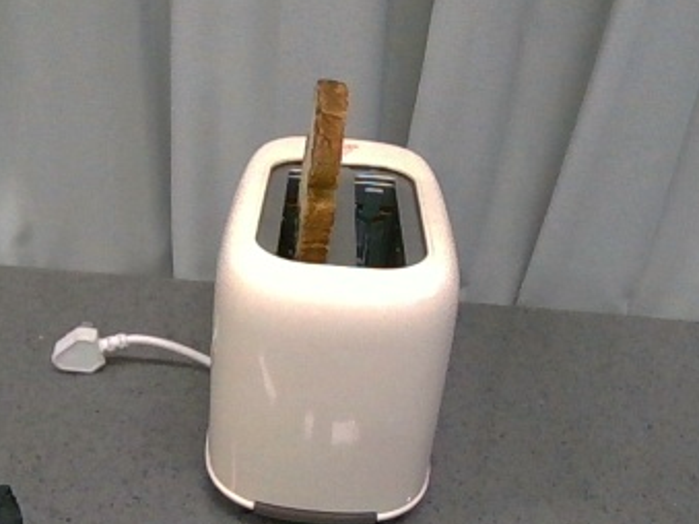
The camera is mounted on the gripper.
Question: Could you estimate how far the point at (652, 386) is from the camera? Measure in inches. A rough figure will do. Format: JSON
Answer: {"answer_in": 26}

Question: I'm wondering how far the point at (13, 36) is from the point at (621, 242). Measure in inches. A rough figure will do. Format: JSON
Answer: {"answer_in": 20}

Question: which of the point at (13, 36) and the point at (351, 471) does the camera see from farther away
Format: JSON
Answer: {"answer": "point at (13, 36)"}

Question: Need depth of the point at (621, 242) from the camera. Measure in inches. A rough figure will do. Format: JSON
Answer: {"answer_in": 28}

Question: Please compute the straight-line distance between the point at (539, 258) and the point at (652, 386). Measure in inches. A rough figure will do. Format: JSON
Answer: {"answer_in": 5}

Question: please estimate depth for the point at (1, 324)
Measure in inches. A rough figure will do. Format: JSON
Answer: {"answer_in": 25}

